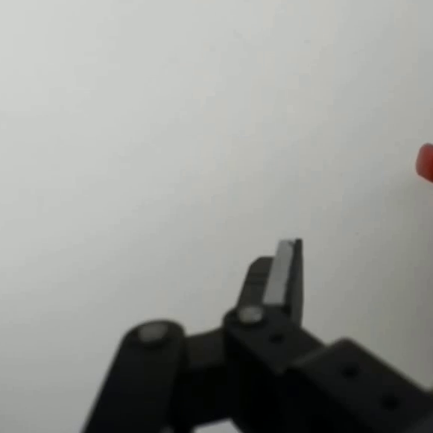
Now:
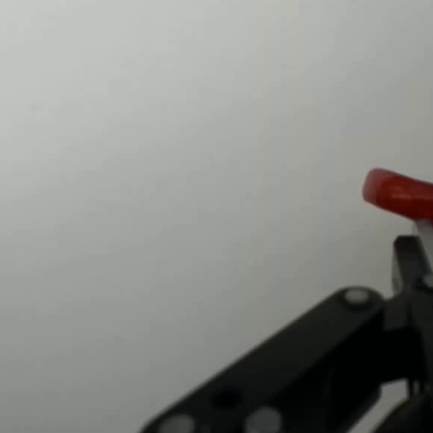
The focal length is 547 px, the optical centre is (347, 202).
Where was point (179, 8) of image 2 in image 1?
[290, 64]
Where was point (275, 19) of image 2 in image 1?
[404, 60]
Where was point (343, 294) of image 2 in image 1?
on the gripper
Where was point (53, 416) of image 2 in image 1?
out of view
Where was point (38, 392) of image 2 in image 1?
out of view
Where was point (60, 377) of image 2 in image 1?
out of view
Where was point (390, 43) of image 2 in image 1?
out of view
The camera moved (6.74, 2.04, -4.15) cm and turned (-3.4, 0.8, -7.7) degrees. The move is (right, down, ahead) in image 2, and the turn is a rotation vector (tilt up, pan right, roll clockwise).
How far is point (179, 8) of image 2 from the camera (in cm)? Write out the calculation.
In image 1: (290, 64)
Lens distortion: small
Without the rotation = (290, 64) rotated by (3.4, -0.8, 7.7) degrees = (303, 22)
Parallax in x = 303 - 179 = 124 px
Pixels from centre = 303 - 347 = -44 px
Depth = (focal length * move right - pixels from centre * move ahead) / parallax = (547 * 6.74 - (-44) * (-4.15)) / 124 = (3686.78 - 182.6) / 124 = 3504.18 / 124 = 28.3 cm
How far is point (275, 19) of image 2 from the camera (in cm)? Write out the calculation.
In image 1: (404, 60)
Lens distortion: small
Without the rotation = (404, 60) rotated by (3.4, -0.8, 7.7) degrees = (418, 34)
Parallax in x = 418 - 275 = 143 px
Pixels from centre = 418 - 347 = 71 px
Depth = (focal length * move right - pixels from centre * move ahead) / parallax = (547 * 6.74 - 71 * (-4.15)) / 143 = (3686.78 - (-294.65)) / 143 = 3981.43 / 143 = 27.8 cm
